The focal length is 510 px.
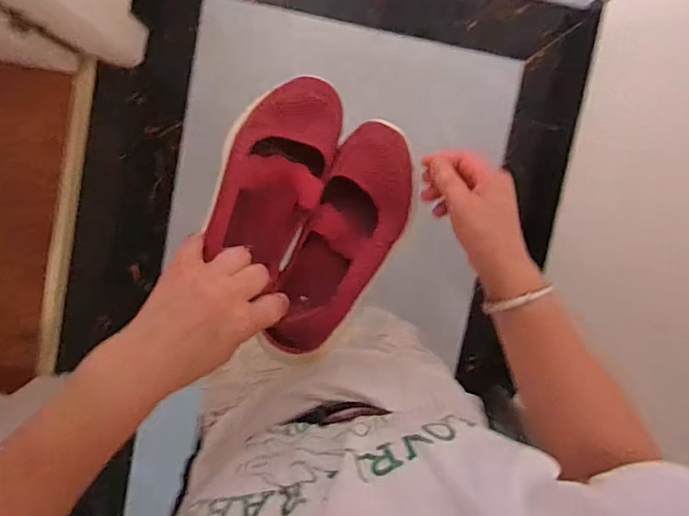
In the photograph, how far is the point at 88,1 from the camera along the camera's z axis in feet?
3.37

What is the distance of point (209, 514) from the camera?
0.30 m

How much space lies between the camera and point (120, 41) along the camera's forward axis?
1.14 m

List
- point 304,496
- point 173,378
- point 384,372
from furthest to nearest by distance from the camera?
1. point 384,372
2. point 173,378
3. point 304,496

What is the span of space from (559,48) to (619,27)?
160mm

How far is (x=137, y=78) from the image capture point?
1229 millimetres

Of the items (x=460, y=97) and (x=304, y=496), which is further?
(x=460, y=97)

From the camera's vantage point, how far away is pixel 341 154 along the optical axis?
46.5 cm

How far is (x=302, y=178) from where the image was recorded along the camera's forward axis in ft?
1.45

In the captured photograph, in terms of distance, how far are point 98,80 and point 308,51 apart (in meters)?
0.52

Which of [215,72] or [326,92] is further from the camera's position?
[215,72]

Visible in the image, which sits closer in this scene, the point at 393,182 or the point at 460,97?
the point at 393,182

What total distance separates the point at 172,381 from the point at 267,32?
44.26 inches

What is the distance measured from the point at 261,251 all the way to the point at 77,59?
100.3 centimetres

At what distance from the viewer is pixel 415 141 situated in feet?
4.46

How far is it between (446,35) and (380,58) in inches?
6.88

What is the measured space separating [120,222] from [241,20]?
59.2cm

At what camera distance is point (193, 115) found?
4.169 feet

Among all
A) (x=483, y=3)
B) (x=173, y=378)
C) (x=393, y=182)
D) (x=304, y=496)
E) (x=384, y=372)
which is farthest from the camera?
(x=483, y=3)

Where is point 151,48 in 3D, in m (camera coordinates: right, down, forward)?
(-0.469, -0.509, 1.225)

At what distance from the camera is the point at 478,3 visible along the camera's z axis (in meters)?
1.25

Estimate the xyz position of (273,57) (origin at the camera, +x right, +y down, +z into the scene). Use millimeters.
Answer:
(-182, -514, 1290)

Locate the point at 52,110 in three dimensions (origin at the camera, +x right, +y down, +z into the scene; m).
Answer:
(-0.716, -0.362, 1.234)
